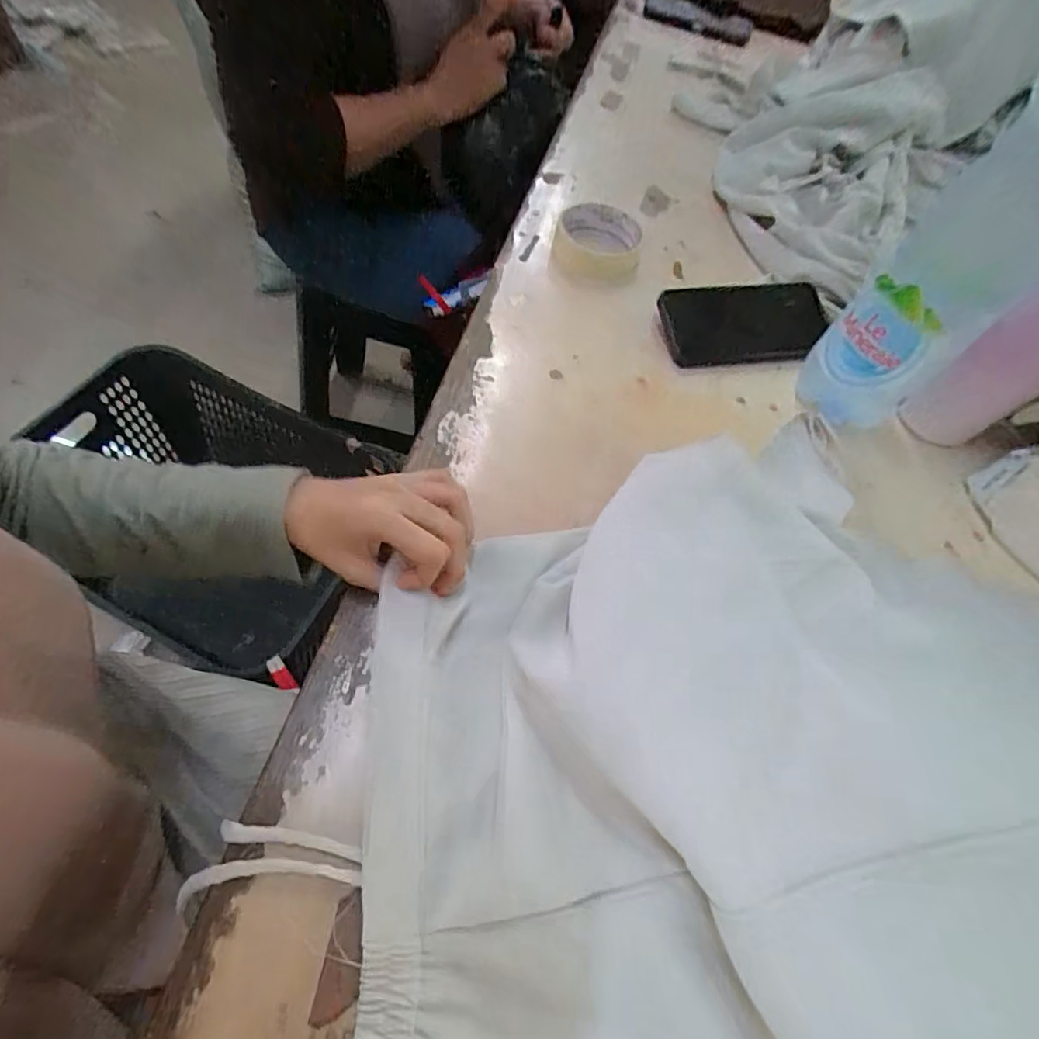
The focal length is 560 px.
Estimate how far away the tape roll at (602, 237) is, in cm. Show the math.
Edge pixels: (552, 242), (641, 242)
Real size across the view ~ 9.0 cm
Size in pixels = 641 - 552 = 89 px
Depth = focal length * real size / size in pixels = 560 * 9.0 / 89 = 56.6 cm
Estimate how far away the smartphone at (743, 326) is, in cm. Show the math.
Edge pixels: (659, 330), (827, 321)
Real size across the view ~ 15.6 cm
Size in pixels = sqrt((827 - 659)**2 + (330 - 321)**2) = 168 px
Depth = focal length * real size / size in pixels = 560 * 15.6 / 168 = 52.0 cm
